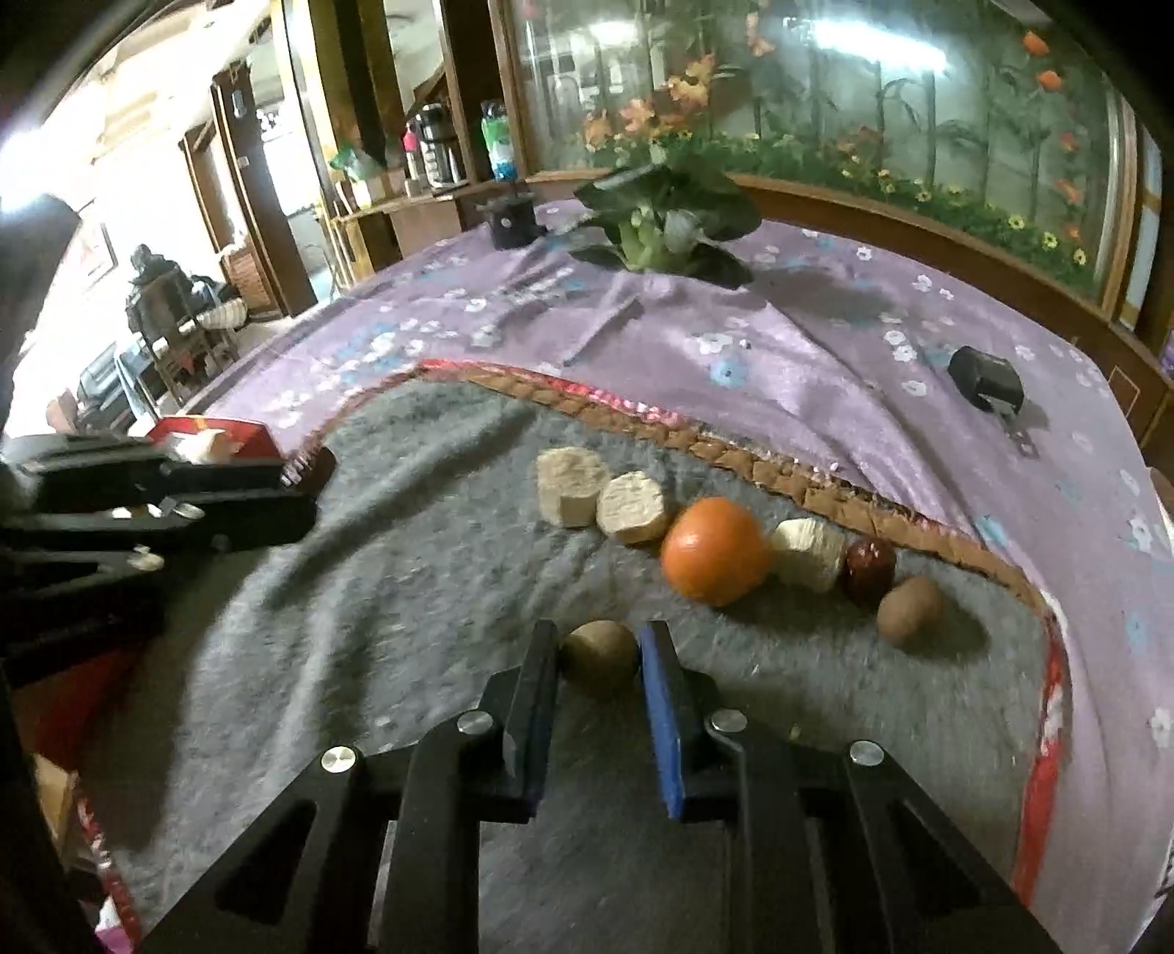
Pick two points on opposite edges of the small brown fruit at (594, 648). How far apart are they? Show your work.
True span ≈ 2.1 cm
Edge pixels: (583, 624), (616, 691)
Span in the image = √((616 − 583)² + (691 − 624)²) = 75 px
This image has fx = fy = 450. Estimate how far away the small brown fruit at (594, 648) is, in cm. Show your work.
Distance = focal length × true span / span in the image = 450 × 2.1 / 75 = 12.6 cm
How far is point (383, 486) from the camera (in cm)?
19.8
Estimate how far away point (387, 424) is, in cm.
23.5
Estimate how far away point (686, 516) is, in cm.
14.2
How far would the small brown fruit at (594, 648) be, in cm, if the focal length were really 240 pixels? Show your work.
Distance = focal length × true span / span in the image = 240 × 2.1 / 75 = 6.7 cm
